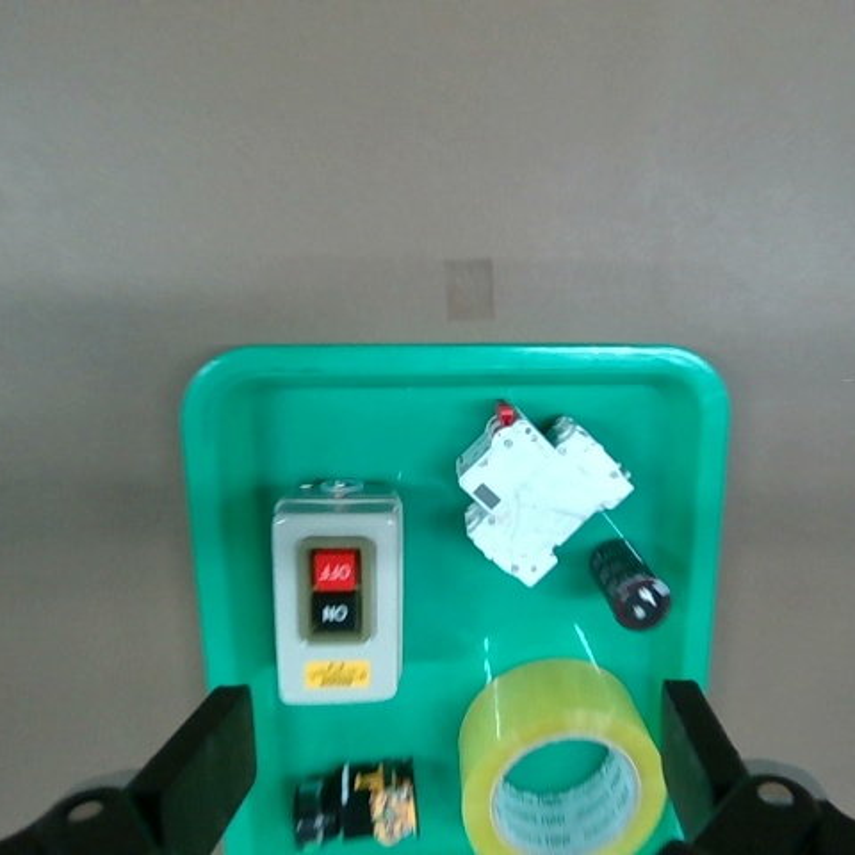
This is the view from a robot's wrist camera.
Give the two-axis move, ignoring depth, that centers the gripper on the green tray at <275, 417>. Measure in millimeters.
left: 105, up: 55
lateral offset of the white breaker at <537, 485> from the gripper fingers (millimeters)?
right: 26
Does aligning the hand with the tape at <547, 702> involve moving right?
yes
What distance separates the white breaker at <537, 485> from the camera (millimeters)? Digits only.
336
Along the approach axis only, how far from the fingertips to the green tray at <275, 417> (millimeters)? Digits only.
187
